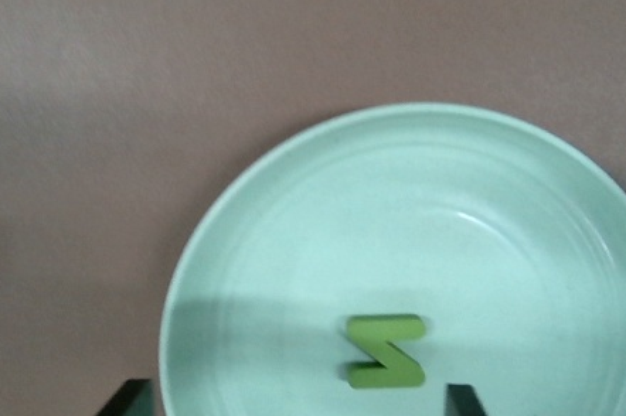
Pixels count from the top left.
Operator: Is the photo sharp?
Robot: No, it looks slightly soft and grainy, though the main shapes are still clear.
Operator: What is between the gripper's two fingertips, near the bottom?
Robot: It is a green block shaped like a letter, either a Z or an N depending on the viewing angle.
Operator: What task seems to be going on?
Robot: The gripper seems to be either picking up a green letter-shaped piece from a plate or has just placed it there.
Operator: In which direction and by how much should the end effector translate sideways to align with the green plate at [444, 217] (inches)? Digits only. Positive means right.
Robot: +2.1
